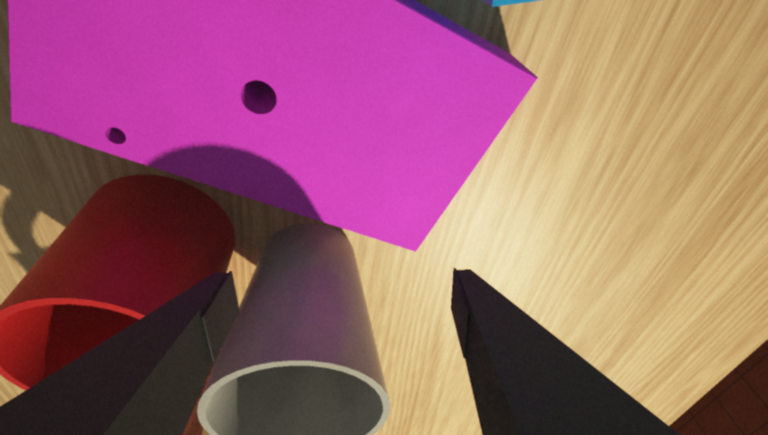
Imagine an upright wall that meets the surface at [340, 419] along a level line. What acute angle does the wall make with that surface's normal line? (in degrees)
83
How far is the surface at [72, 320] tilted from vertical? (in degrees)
0
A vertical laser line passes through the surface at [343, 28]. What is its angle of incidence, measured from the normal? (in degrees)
0
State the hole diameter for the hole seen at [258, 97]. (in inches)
0.5
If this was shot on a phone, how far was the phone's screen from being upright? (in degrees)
52
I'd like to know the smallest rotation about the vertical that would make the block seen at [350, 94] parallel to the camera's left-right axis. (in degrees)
27
